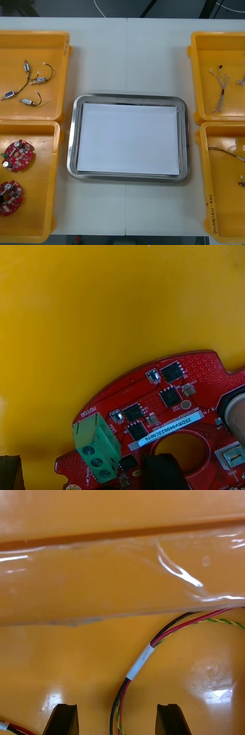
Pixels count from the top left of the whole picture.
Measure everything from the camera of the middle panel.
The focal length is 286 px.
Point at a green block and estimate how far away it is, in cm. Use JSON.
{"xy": [96, 447], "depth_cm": 9.1}
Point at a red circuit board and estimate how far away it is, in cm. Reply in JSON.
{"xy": [164, 422], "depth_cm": 9.8}
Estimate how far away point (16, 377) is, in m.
0.095
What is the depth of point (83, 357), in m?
0.092
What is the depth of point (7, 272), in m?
0.080
